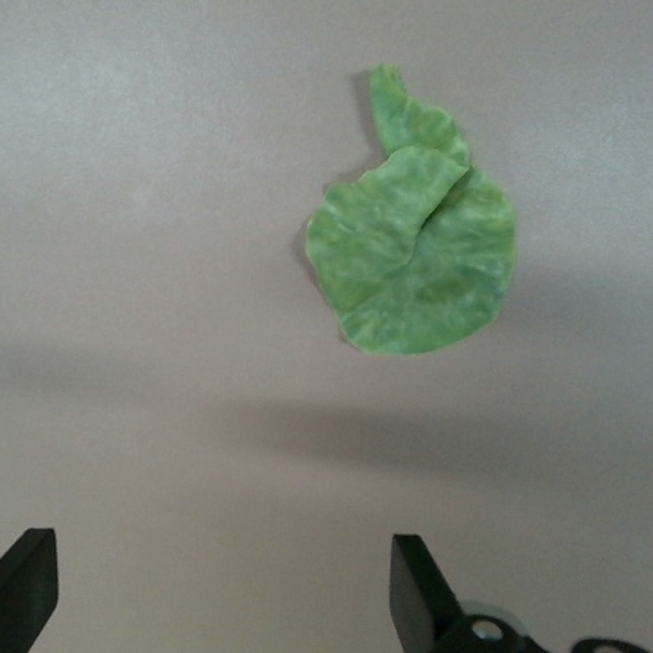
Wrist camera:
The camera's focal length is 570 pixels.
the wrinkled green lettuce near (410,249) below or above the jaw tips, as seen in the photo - above
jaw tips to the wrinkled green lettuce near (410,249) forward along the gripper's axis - 147 millimeters
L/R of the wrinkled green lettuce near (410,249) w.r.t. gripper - right
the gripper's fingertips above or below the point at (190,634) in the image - above
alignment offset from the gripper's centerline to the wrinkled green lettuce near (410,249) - 90 millimeters to the right and 102 millimeters up
